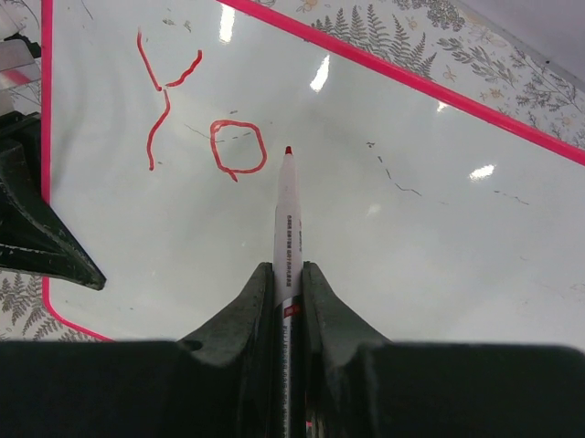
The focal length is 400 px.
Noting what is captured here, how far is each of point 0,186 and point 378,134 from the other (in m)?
0.233

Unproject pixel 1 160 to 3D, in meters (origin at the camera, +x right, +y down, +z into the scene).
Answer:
(-0.176, -0.036, 0.236)

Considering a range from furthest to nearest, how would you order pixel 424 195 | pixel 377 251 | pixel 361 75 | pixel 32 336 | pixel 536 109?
pixel 536 109 > pixel 32 336 > pixel 377 251 > pixel 424 195 > pixel 361 75

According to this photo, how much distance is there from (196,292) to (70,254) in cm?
9.5

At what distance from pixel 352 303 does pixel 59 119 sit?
0.713 ft

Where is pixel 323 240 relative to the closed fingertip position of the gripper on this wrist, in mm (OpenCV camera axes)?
(21, -7, 97)

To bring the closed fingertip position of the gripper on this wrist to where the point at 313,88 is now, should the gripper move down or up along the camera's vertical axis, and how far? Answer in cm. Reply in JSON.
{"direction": "up", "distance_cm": 8.6}

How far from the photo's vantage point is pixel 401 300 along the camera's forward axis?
25.9cm

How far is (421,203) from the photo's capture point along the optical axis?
0.223 metres

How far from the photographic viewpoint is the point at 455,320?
0.261m

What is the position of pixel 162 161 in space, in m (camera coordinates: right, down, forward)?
(-0.079, -0.035, 0.239)

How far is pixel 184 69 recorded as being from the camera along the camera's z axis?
0.208 meters

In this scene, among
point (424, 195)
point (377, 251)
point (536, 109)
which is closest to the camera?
point (424, 195)

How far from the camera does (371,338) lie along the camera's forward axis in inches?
3.17

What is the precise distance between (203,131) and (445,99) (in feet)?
0.423

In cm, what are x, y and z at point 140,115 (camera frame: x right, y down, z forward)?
(-8.7, -5.9, 22.5)

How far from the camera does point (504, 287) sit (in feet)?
0.792

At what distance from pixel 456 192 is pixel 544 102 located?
36.7cm

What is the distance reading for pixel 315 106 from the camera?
206 millimetres

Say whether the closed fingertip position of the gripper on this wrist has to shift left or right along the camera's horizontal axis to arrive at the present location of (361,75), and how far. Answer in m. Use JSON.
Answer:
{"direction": "right", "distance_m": 0.036}

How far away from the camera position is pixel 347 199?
9.02 inches

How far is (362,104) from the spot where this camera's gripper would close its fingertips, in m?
0.101

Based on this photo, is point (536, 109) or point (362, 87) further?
point (536, 109)

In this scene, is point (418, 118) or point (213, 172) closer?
point (418, 118)

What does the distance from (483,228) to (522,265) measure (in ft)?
0.118

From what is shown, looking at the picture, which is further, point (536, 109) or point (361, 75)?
point (536, 109)

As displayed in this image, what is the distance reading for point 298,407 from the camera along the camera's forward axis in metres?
0.092
